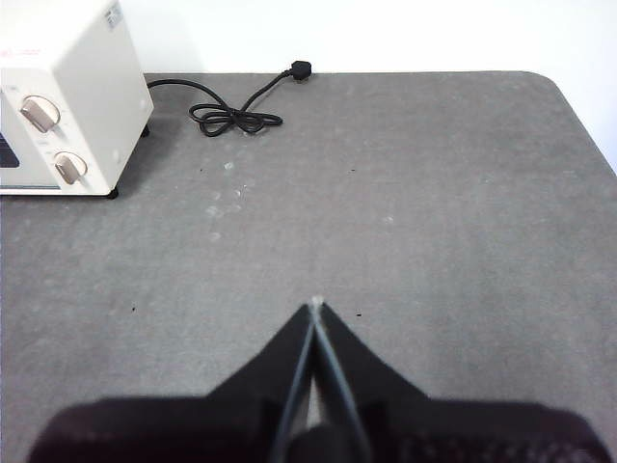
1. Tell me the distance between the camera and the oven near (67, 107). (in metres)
~0.464 meters.
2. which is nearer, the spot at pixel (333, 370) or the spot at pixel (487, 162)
The spot at pixel (333, 370).
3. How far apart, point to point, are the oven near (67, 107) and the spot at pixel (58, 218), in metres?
~0.171 meters.
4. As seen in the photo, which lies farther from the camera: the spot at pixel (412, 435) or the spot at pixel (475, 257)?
The spot at pixel (475, 257).
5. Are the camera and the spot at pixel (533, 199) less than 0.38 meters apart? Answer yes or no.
No.
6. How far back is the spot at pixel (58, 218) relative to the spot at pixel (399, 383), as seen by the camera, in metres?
~0.484 meters.
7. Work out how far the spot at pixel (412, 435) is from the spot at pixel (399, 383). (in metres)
~0.033 meters.
